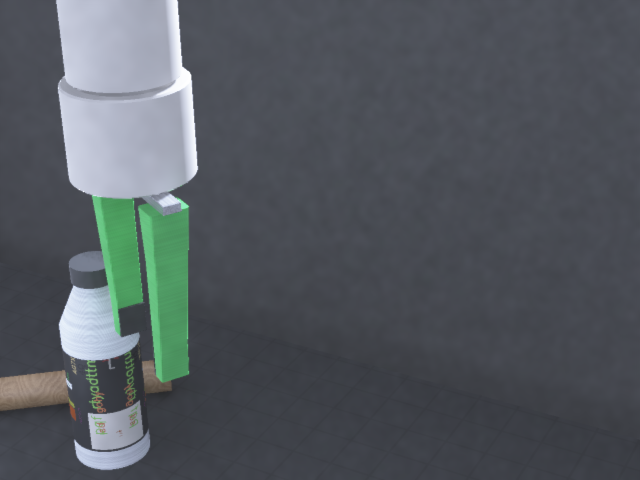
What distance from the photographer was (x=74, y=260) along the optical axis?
2.641 ft

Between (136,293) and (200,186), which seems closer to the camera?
(136,293)

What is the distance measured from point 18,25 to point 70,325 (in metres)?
0.384

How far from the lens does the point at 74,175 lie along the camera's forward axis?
0.669m

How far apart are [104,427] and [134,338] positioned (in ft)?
0.219

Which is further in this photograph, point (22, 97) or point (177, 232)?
point (22, 97)

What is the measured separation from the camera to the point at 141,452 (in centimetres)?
85.6

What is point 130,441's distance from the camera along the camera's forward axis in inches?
33.21

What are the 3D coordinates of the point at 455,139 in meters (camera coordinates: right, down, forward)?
(0.102, -0.075, 0.906)

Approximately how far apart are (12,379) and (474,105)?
1.314 ft

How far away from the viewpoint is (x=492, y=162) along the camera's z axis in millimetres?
898

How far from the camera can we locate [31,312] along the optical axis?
1049 millimetres

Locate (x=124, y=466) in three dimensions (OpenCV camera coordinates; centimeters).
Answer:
(-13.7, 15.9, 84.9)

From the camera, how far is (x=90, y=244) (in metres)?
1.147

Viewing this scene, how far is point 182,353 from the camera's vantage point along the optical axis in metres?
0.711

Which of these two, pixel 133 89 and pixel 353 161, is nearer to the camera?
pixel 133 89

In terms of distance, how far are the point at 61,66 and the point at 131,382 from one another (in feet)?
1.202

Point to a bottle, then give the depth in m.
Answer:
(102, 372), 0.811 m
